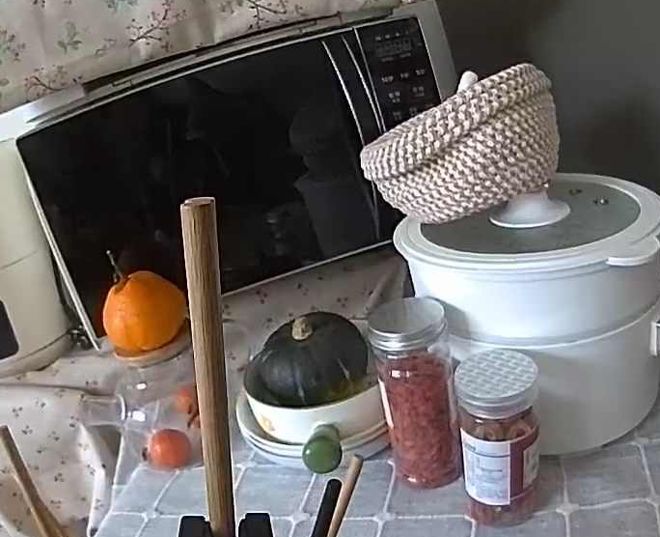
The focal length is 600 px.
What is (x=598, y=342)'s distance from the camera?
395mm

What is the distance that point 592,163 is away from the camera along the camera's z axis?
2.217 feet

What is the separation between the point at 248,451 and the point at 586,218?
1.230 ft

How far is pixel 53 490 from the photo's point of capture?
2.067ft

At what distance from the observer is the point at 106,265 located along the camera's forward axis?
1.935ft

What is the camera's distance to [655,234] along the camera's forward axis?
15.01 inches

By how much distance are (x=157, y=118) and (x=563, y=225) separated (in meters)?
0.387

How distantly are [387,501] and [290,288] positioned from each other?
11.71 inches

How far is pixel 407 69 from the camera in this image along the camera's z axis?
61.6 cm

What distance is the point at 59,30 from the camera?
1.630 feet

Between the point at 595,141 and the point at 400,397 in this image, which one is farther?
the point at 595,141

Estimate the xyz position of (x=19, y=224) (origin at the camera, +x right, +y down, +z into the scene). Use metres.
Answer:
(-0.364, -0.064, 0.641)

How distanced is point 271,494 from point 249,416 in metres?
0.079

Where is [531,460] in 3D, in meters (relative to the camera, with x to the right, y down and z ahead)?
(0.142, 0.124, 0.379)

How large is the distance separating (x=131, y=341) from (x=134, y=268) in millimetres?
114

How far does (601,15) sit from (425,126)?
32.1cm

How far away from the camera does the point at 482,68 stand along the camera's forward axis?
843 millimetres

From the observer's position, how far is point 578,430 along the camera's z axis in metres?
0.423

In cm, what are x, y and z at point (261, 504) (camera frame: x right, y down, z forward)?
(-5.5, 20.0, 47.5)

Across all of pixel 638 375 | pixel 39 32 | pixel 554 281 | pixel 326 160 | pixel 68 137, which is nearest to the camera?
pixel 554 281

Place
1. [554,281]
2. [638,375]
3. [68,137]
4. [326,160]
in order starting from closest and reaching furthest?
[554,281], [638,375], [68,137], [326,160]

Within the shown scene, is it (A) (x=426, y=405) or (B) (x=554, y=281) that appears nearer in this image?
(B) (x=554, y=281)

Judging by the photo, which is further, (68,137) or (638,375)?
(68,137)
